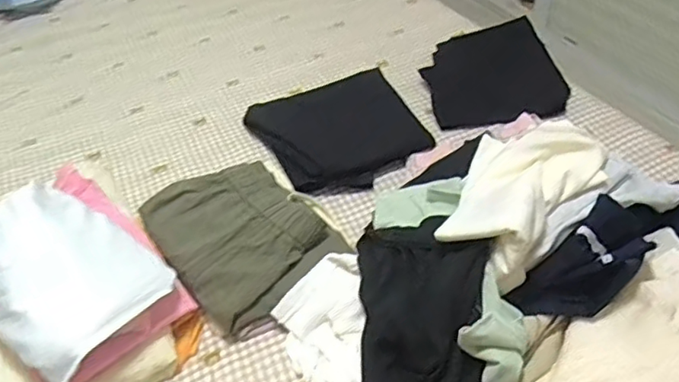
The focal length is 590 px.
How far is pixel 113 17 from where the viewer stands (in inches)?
57.00

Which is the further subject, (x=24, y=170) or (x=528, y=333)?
(x=24, y=170)

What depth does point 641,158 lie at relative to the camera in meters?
1.017

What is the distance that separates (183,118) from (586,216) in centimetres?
76.5

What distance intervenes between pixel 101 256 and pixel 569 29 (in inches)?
71.31

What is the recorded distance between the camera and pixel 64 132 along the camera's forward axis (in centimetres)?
111.5

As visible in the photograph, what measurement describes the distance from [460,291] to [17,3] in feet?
4.481

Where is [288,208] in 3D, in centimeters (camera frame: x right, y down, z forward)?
(-7.1, 2.5, 83.2)

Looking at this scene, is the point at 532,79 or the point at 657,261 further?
the point at 532,79

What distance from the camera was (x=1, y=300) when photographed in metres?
0.655

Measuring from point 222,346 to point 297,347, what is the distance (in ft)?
0.312

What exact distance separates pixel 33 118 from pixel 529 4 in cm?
194.5

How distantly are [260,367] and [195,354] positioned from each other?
87 millimetres

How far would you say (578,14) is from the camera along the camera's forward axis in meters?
1.994

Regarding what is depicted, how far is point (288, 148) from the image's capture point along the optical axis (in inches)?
40.01

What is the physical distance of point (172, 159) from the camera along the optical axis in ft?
3.418

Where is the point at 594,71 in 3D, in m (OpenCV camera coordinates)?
(0.846, -0.396, 1.962)

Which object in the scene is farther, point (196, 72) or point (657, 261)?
point (196, 72)

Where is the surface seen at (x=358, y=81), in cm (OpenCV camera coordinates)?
(3.7, -20.8, 112.7)

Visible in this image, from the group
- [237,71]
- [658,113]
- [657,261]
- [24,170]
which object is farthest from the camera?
[658,113]

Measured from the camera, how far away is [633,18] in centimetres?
179.4

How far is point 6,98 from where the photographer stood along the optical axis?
48.47 inches

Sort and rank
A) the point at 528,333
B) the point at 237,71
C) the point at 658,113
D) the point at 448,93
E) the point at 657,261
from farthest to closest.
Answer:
the point at 658,113
the point at 237,71
the point at 448,93
the point at 657,261
the point at 528,333
